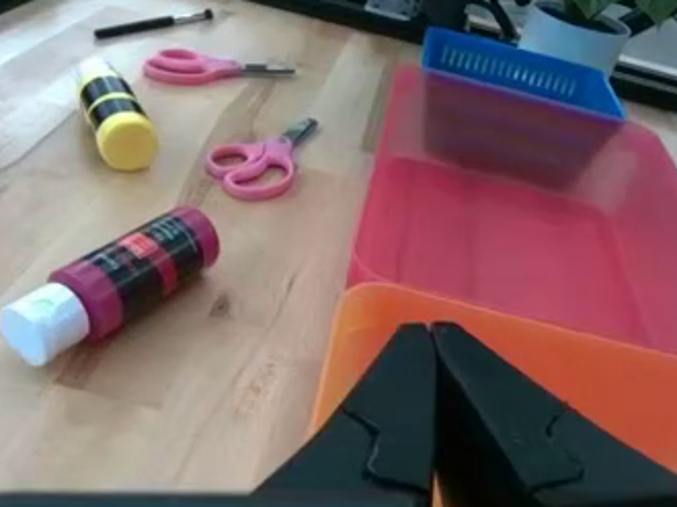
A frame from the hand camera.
To blur out the pink-handled scissors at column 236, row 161 for privacy, which half of the image should I blur, right or left?
left
Suppose a toss meant for the pink-handled scissors hit the yellow bottle at column 113, row 113 instead. Did it go wide to the left or right of the target, as seen by the camera?
left
